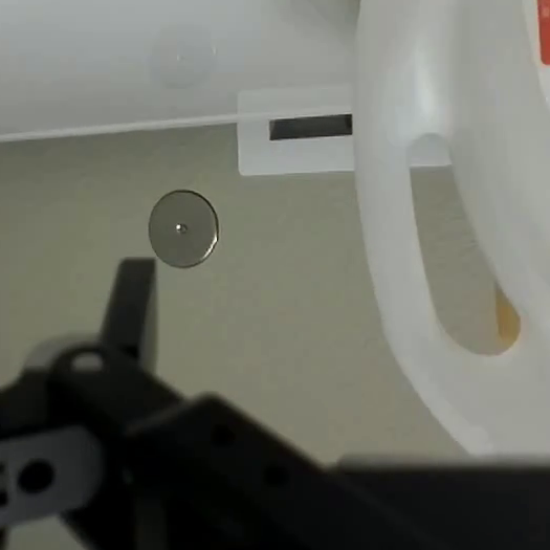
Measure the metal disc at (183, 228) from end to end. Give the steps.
Real span ≈ 9.7 cm
Opposite edges: (183, 191), (183, 267)
Apparent span = 267 − 191 = 76 px
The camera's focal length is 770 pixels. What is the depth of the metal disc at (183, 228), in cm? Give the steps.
Distance from the camera = focal length × real span / apparent span = 770 × 9.7 / 76 = 98.3 cm
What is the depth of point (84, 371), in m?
0.11
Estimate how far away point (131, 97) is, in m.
0.76
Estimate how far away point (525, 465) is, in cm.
9.7
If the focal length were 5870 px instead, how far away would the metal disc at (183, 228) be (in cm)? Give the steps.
Distance from the camera = focal length × real span / apparent span = 5870 × 9.7 / 76 = 749.2 cm
